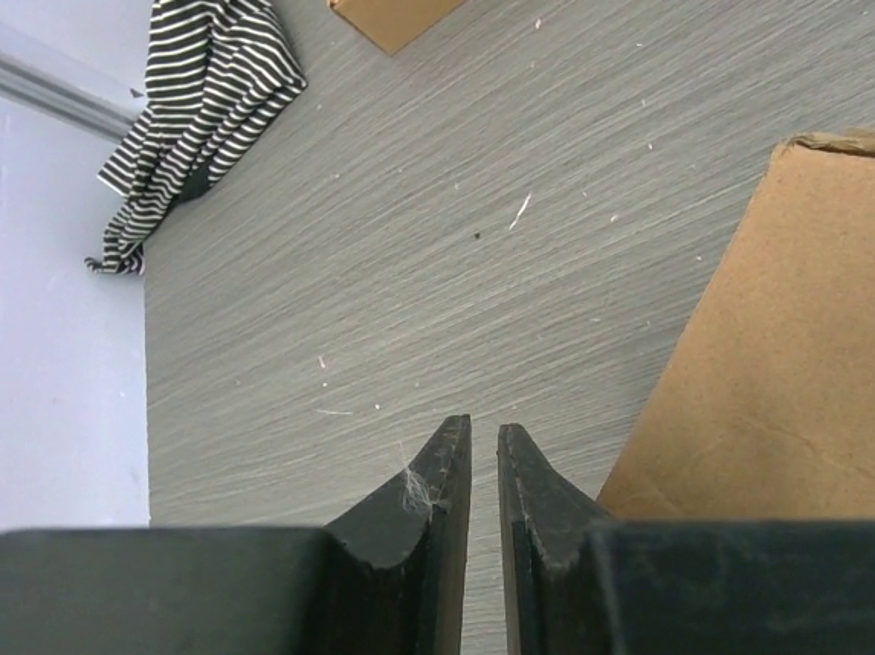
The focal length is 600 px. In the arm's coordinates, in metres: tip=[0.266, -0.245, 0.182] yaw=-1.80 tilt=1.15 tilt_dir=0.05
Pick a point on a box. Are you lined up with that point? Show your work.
Box: pixel (816, 391)
Going straight down, the gripper lands at: (666, 451)
Offset right in the image ~ 0.074 m
Offset up in the image ~ 0.004 m
Image right, in the arm's axes = (cos(yaw), sin(yaw)) = (cos(-1.80), sin(-1.80)) = (-0.227, -0.974)
Image up, in the arm's axes = (-sin(yaw), cos(yaw)) = (0.974, -0.227)
Move = offset right * image right + offset up * image up = 0.074 * (-0.227, -0.974) + 0.004 * (0.974, -0.227) = (-0.013, -0.073) m
New position = tip + move = (0.266, -0.245) + (-0.013, -0.073) = (0.253, -0.318) m
Distance to move = sqrt((-0.013)**2 + (-0.073)**2) = 0.074 m
Lined up (within 0.02 m)? 0.074 >= 0.02, so no
